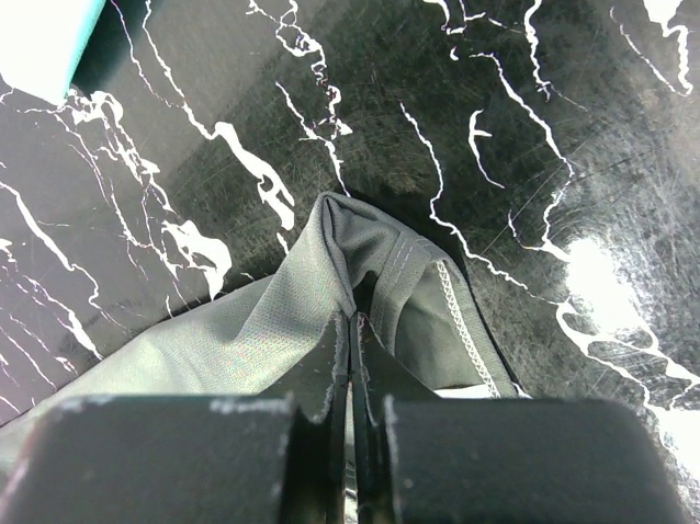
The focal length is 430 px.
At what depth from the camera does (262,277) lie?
7.92 inches

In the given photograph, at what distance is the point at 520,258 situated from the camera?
15.7 centimetres

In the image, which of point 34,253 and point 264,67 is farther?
point 34,253

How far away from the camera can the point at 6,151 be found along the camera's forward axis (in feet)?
0.746

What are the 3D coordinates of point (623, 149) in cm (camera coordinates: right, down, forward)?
(8.6, -3.5, 13.2)

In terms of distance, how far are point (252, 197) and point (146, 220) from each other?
2.54 inches

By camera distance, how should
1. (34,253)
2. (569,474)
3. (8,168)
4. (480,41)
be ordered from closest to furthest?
1. (569,474)
2. (480,41)
3. (8,168)
4. (34,253)

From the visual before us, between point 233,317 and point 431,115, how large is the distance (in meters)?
0.124

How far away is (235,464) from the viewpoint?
0.031m

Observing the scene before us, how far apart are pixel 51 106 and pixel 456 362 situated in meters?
0.222

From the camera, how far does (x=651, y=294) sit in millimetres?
146

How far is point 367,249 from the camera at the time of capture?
0.562 ft

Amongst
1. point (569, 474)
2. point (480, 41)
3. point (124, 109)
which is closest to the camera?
point (569, 474)

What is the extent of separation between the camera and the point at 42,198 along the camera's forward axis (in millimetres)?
232

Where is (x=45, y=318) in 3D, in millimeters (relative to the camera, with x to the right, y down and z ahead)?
(-196, 36, 275)

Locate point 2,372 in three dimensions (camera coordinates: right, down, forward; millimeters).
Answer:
(-261, 83, 321)

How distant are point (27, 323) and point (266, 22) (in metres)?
0.259

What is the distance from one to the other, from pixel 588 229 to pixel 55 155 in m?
0.244

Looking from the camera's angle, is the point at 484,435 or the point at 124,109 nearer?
the point at 484,435

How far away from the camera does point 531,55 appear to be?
0.131m

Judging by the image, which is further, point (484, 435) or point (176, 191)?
point (176, 191)

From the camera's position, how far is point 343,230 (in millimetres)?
169

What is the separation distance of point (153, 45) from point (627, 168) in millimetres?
182
